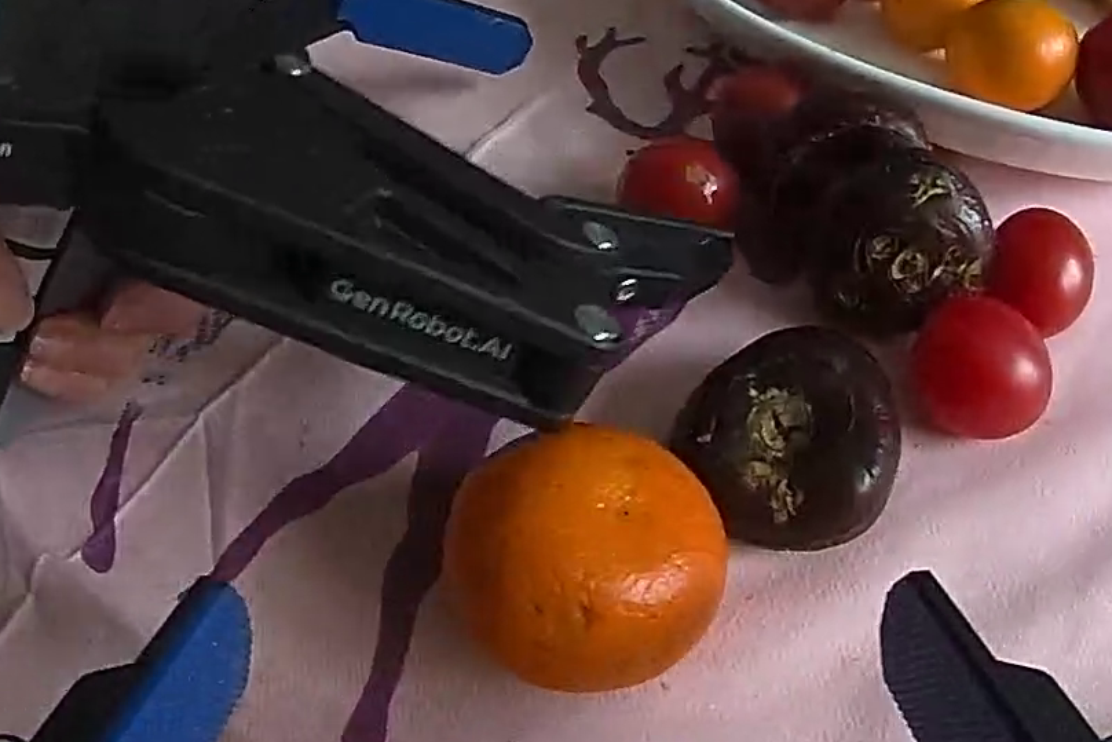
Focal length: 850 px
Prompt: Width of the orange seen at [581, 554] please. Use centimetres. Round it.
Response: 4 cm wide.

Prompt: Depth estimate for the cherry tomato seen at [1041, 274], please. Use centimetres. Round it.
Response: That's 17 cm.

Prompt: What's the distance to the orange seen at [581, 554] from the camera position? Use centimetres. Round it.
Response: 12 cm or so.

